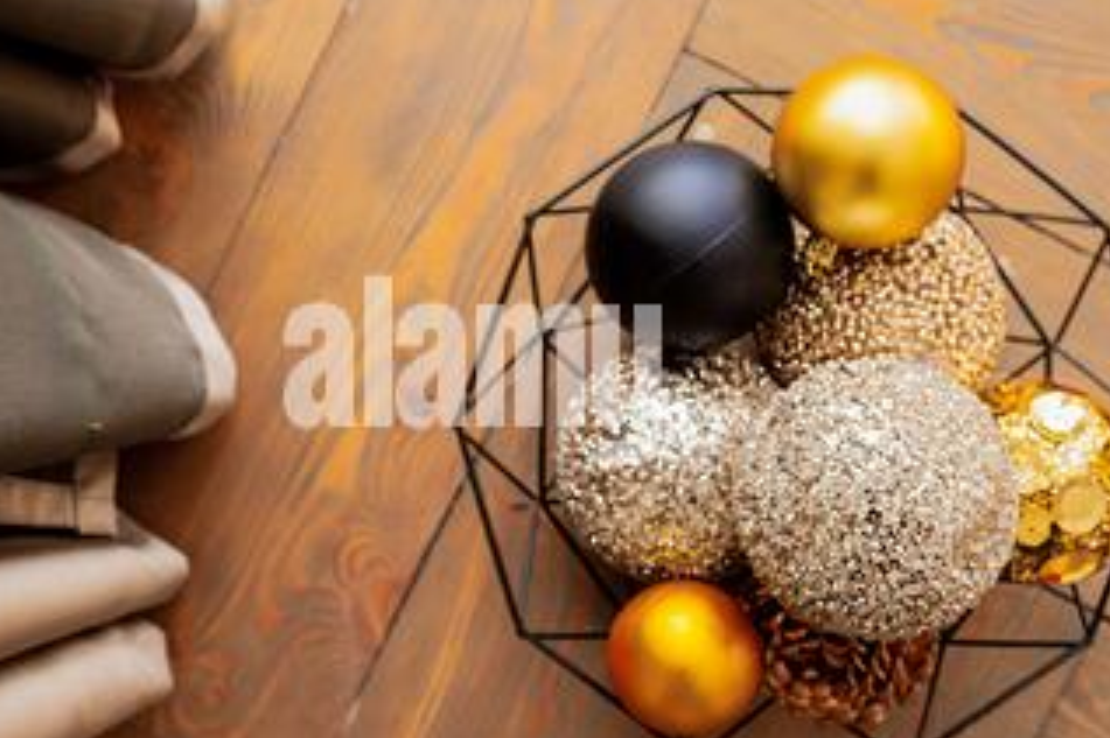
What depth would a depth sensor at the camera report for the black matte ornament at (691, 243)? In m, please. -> ~0.882 metres
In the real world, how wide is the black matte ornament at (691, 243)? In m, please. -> ~0.078 metres
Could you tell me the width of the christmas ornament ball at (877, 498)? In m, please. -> ~0.100 metres
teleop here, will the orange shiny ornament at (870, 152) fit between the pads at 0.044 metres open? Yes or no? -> no
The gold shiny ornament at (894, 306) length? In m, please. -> ~0.095 metres
